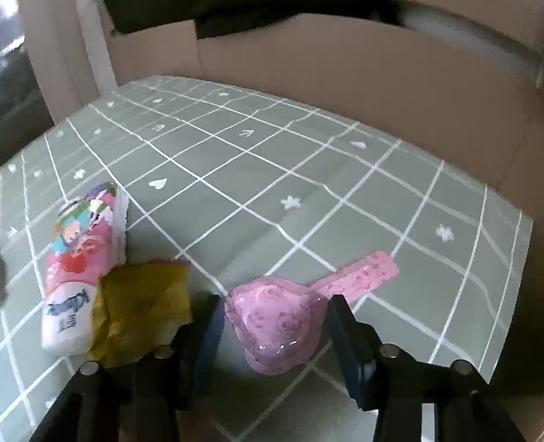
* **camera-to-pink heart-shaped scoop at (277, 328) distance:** 11.0 cm.
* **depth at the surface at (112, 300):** 9.2 cm.
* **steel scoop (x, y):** No steel scoop in this image.
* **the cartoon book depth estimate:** Not in frame.
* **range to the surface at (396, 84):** 20.1 cm.
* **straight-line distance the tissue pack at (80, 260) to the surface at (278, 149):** 17.0 cm.
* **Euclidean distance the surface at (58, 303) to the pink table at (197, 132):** Not in the image.
